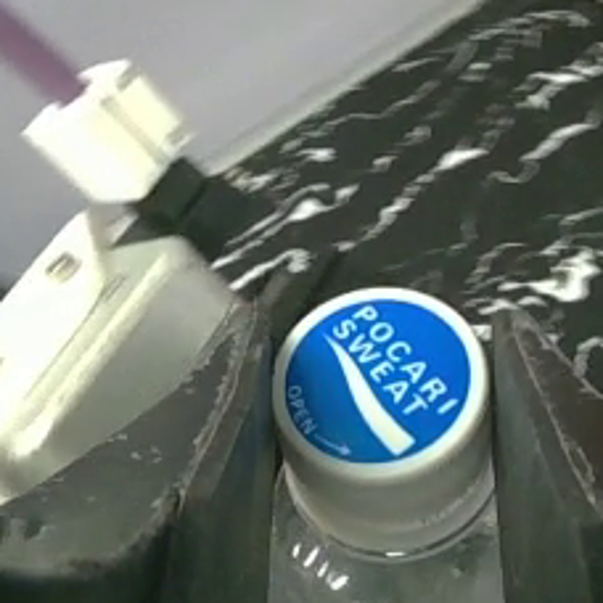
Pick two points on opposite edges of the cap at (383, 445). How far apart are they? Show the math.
True span ≈ 3.4 cm
Opposite edges: (379, 289), (386, 550)
Span in pixels = √((386 − 379)² + (550 − 289)²) = 261 px
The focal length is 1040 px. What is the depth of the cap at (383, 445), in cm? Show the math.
Depth = focal length × true span ÷ span in pixels = 1040 × 3.4 ÷ 261 = 13.5 cm
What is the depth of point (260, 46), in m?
0.779
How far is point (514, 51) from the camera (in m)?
0.754
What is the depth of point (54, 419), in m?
0.142
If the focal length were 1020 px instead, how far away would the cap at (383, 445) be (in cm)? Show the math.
Depth = focal length × true span ÷ span in pixels = 1020 × 3.4 ÷ 261 = 13.3 cm
